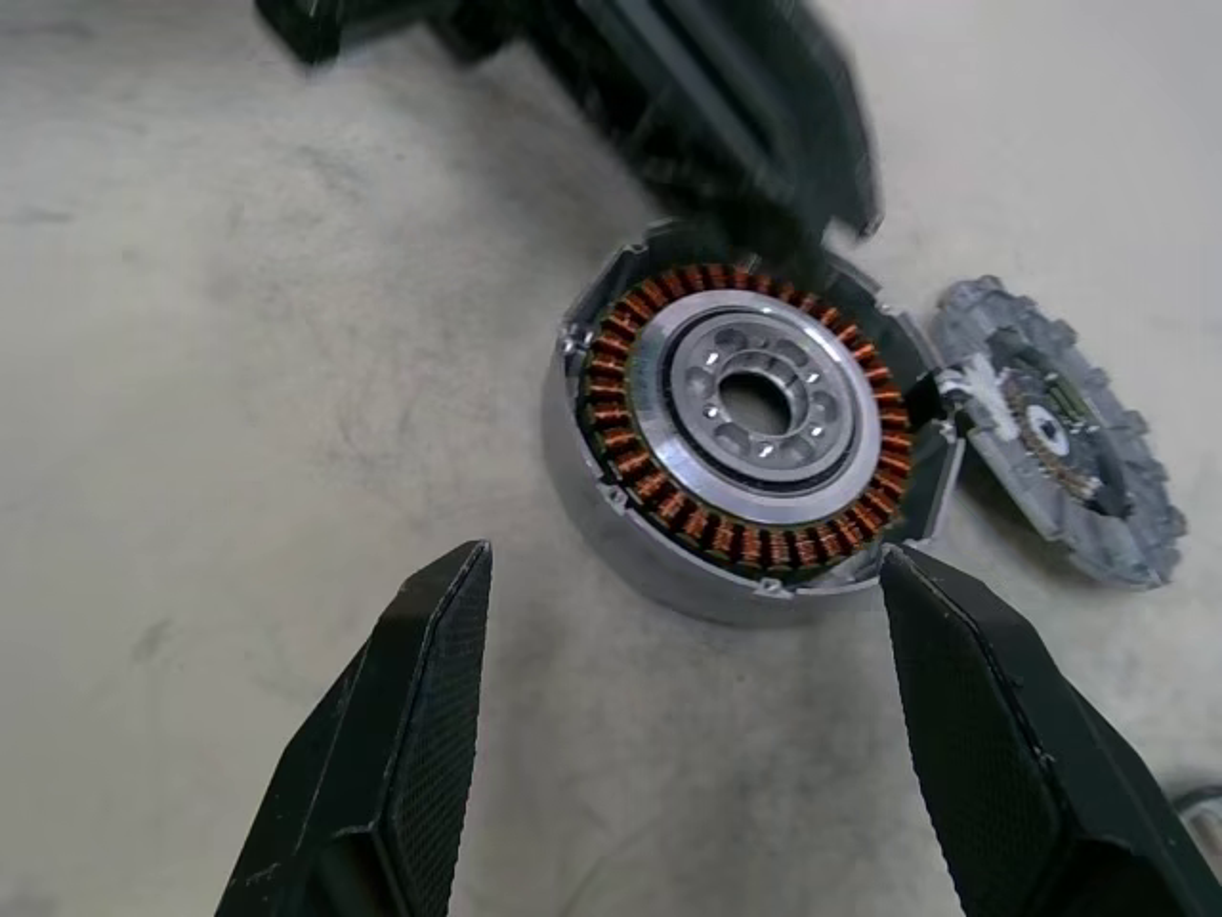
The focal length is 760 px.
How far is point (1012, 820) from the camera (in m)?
0.068
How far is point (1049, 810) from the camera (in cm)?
6.3
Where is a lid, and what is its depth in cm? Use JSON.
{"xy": [1051, 428], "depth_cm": 17.9}
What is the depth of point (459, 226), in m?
0.171
